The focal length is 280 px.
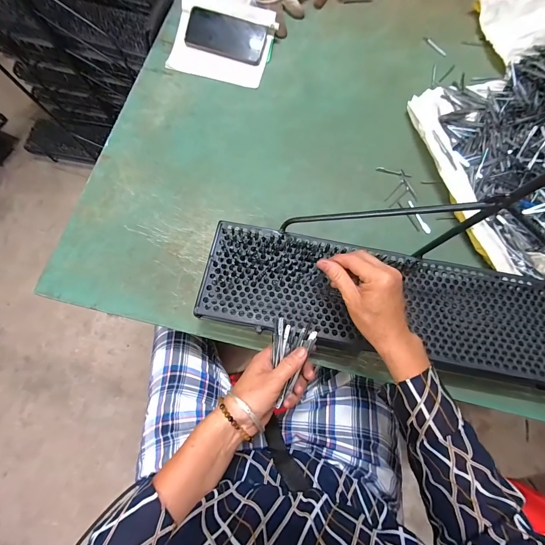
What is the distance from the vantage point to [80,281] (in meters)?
0.47

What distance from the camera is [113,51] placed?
0.90 m

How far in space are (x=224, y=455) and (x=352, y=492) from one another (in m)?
0.19

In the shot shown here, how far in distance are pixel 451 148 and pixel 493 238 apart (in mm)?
186

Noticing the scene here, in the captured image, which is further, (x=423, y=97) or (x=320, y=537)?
(x=423, y=97)

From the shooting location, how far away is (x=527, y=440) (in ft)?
3.19

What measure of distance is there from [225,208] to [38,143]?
1.21 m

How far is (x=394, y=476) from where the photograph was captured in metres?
0.43

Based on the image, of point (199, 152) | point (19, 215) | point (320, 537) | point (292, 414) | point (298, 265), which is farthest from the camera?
point (19, 215)

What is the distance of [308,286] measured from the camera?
1.322 ft

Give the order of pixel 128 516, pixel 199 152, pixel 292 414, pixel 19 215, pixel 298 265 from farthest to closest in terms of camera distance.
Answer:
pixel 19 215 → pixel 199 152 → pixel 292 414 → pixel 298 265 → pixel 128 516

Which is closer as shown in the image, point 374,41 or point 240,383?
point 240,383

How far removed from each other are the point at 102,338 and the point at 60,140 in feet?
2.84

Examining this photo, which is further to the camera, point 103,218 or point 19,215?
point 19,215

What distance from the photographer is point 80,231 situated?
0.49 m

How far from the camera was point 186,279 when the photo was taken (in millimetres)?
467

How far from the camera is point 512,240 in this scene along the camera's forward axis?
1.552 feet

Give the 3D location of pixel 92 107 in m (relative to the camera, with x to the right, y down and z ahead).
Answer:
(-0.678, -0.622, 1.077)

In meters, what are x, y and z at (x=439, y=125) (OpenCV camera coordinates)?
(0.315, -0.277, 0.525)

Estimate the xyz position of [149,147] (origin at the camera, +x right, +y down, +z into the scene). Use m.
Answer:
(-0.236, -0.240, 0.547)

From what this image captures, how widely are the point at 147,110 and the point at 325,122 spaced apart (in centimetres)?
35.6

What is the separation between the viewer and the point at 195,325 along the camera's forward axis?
450 millimetres

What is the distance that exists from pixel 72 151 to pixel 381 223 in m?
1.32
